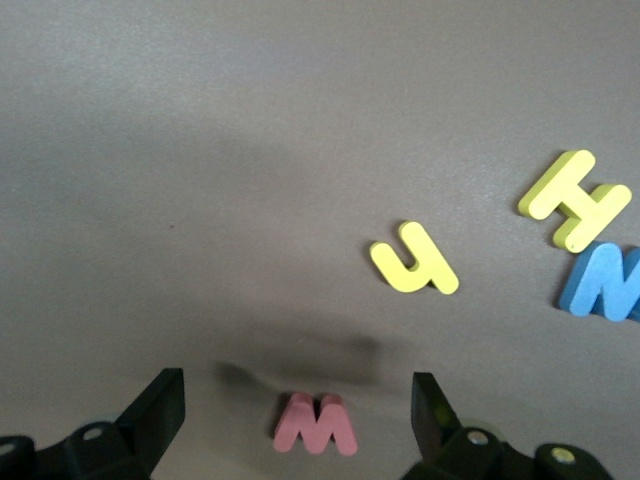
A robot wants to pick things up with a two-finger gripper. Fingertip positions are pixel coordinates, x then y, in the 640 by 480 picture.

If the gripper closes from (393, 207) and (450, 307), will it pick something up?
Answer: Yes

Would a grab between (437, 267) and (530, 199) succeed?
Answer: No

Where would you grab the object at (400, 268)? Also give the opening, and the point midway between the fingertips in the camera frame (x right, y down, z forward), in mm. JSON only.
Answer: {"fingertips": [[366, 298], [458, 233]], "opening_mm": 45, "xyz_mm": [36, 9, 157]}

